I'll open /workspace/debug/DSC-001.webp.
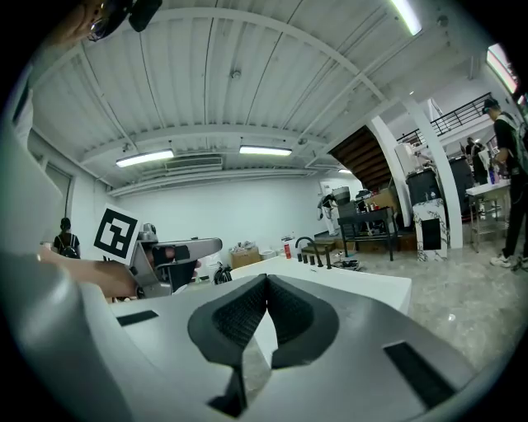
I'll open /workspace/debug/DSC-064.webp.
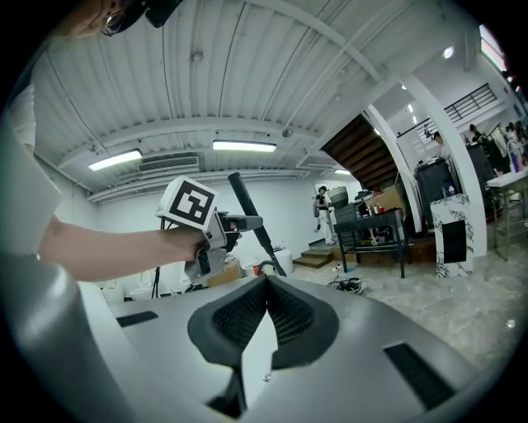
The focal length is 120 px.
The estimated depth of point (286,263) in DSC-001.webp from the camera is 1.7 metres.
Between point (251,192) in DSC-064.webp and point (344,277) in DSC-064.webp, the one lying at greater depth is point (251,192) in DSC-064.webp.
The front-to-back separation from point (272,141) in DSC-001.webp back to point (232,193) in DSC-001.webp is 0.9 metres.
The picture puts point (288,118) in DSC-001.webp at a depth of 2.7 metres.
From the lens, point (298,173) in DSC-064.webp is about 4.7 metres away.
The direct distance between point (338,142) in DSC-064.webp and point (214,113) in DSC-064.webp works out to 3.7 metres.
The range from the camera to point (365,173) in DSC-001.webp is 4.3 metres.
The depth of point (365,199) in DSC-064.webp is 3.2 metres.
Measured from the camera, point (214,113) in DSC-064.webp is 2.1 metres away.
